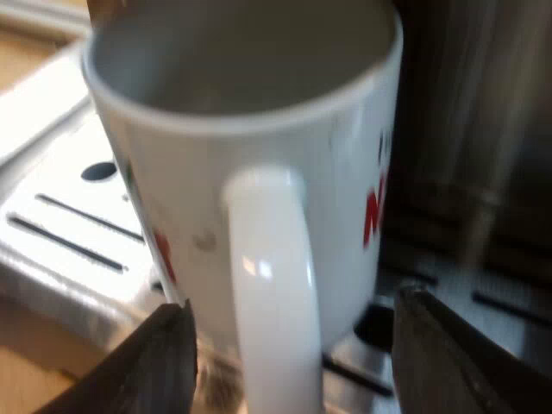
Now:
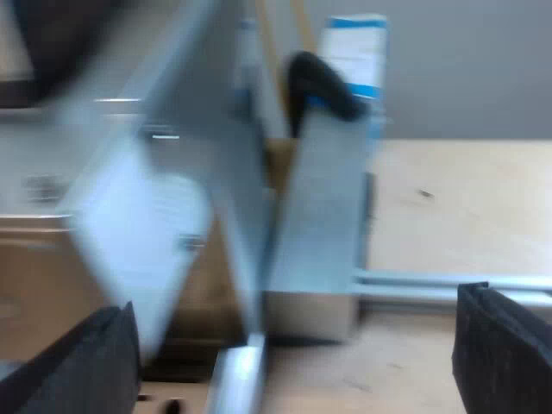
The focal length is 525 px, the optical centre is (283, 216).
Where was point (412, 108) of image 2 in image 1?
out of view
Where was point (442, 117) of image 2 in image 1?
out of view
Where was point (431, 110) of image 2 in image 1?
out of view
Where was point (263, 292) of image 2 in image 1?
out of view
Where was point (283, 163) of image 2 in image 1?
out of view
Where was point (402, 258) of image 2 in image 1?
out of view
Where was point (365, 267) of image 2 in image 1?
out of view
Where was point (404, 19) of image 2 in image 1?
out of view
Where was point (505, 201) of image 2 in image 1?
out of view
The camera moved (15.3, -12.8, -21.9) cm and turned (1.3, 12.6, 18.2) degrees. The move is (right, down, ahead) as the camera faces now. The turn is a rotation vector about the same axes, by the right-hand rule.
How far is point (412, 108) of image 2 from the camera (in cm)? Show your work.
Same point in image 1: out of view, so can't triangulate
Depth by eye ~ 92.1 cm
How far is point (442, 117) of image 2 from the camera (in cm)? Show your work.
Same point in image 1: out of view, so can't triangulate
Depth by eye ~ 92.4 cm
